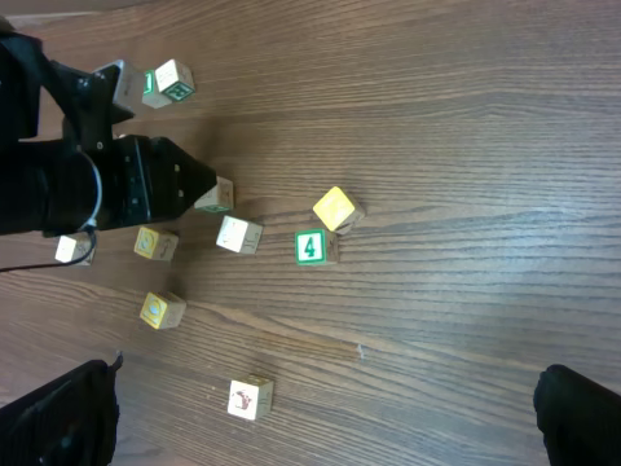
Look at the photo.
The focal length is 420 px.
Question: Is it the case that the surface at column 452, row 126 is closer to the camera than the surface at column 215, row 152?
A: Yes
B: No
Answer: A

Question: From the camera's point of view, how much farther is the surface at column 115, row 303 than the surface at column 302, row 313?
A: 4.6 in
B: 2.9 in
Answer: A

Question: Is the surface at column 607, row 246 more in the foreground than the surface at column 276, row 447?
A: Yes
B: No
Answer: A

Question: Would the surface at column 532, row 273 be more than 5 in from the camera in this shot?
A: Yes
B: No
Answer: A

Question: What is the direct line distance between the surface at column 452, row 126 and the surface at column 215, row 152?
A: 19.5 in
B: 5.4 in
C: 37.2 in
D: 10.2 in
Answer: D

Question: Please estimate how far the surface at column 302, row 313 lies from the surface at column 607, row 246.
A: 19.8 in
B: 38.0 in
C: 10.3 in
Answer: C

